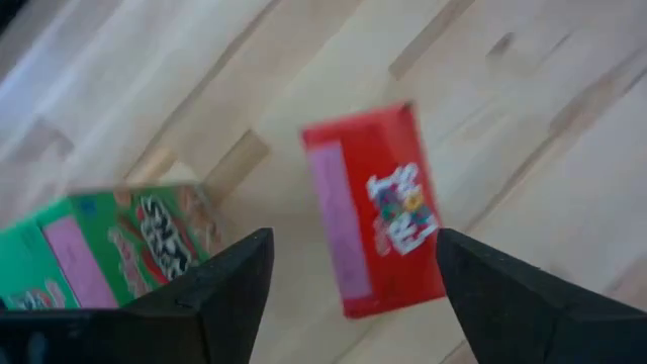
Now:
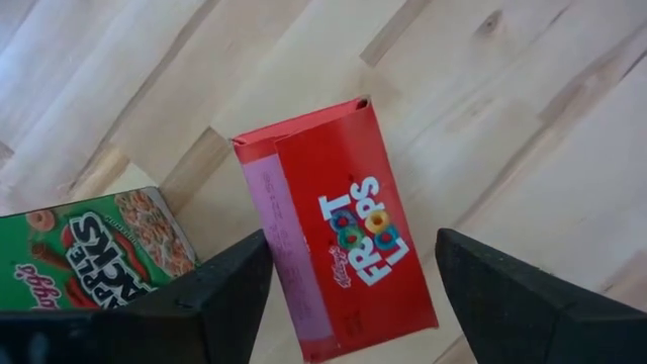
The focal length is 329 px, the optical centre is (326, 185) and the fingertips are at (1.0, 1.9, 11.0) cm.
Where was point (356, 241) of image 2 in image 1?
[396, 216]
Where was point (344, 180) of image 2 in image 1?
[389, 166]
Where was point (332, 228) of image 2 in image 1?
[377, 204]
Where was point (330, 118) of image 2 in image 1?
[379, 112]
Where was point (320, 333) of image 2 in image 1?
[361, 292]
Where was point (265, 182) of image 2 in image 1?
[325, 165]
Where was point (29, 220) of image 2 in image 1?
[115, 197]
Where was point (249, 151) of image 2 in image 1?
[315, 138]
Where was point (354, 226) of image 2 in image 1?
[395, 203]
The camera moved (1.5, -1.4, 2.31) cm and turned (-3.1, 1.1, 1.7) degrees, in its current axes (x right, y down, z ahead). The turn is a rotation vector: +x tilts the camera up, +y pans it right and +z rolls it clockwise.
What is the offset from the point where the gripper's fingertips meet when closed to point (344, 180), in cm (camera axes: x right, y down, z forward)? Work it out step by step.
Same point in image 1: (389, 166)
Lens distortion: small
Corrected for the turn = (389, 166) rotated by (3.1, -1.1, -1.7) degrees = (382, 146)
Shift in x = 382 − 344 = 38 px
Pixels from centre = 382 − 326 = 56 px
Depth = (focal length × move right − pixels from centre × move ahead) ÷ shift = (329 × 1.5 − 56 × 2.31) ÷ 38 = (493.5 − 129.36) ÷ 38 = 364.14 ÷ 38 = 9.6 cm
Right of the camera = (x − centre x) × depth ÷ focal length = (344 − 326) × 9.6 ÷ 329 = 0.5 cm
Down from the camera = (y − centre y) × depth ÷ focal length = (180 − 185) × 9.6 ÷ 329 = -0.1 cm
Offset = (right, down, depth) − fingertips = (0.5, -0.1, 9.6) − (1.0, 1.9, 11.0) = (-0.5, -2.0, -1.4) cm
Would closing now pinch that exact spot? no
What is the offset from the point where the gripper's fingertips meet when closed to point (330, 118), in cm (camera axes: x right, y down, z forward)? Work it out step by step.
Same point in image 1: (379, 112)
Lens distortion: small
Corrected for the turn = (379, 112) rotated by (3.1, -1.1, -1.7) degrees = (371, 92)
Shift in x = 371 − 330 = 41 px
Pixels from centre = 371 − 326 = 45 px
Depth = (focal length × move right − pixels from centre × move ahead) ÷ shift = (329 × 1.5 − 45 × 2.31) ÷ 41 = (493.5 − 103.95) ÷ 41 = 389.55 ÷ 41 = 9.5 cm
Right of the camera = (x − centre x) × depth ÷ focal length = (330 − 326) × 9.5 ÷ 329 = 0.1 cm
Down from the camera = (y − centre y) × depth ÷ focal length = (118 − 185) × 9.5 ÷ 329 = -1.9 cm
Offset = (right, down, depth) − fingertips = (0.1, -1.9, 9.5) − (1.0, 1.9, 11.0) = (-0.9, -3.8, -1.5) cm
Would closing now pinch that exact spot? no
